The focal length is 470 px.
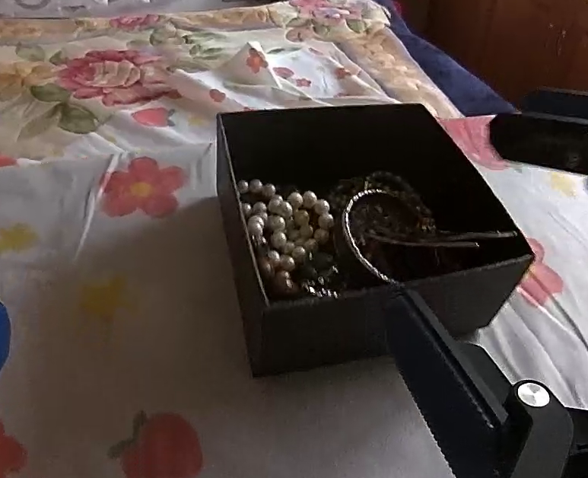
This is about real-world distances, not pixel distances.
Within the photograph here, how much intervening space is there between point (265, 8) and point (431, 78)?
503mm

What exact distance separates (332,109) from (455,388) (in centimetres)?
19.6

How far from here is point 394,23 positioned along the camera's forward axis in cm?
122.3

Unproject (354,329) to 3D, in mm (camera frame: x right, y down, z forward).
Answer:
(25, 37, 187)

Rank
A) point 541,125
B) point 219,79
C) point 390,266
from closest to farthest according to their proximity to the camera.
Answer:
point 541,125 < point 390,266 < point 219,79

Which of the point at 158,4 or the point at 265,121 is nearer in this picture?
the point at 265,121

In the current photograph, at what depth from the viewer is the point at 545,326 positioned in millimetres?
237

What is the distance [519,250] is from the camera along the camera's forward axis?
19.8 centimetres

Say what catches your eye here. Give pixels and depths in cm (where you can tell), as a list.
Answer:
- black jewelry box (375, 311)
- flowered quilt (63, 258): 22.9 cm

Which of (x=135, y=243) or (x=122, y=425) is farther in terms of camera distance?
(x=135, y=243)

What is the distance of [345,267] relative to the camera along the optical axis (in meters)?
0.22

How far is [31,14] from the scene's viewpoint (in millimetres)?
1526

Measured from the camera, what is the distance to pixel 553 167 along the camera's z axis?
0.14 metres

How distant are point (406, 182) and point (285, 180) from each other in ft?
0.25

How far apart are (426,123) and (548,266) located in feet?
0.40

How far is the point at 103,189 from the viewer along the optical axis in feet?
0.88

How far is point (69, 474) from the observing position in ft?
0.51

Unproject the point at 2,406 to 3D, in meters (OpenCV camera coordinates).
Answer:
(-0.121, 0.079, 0.167)
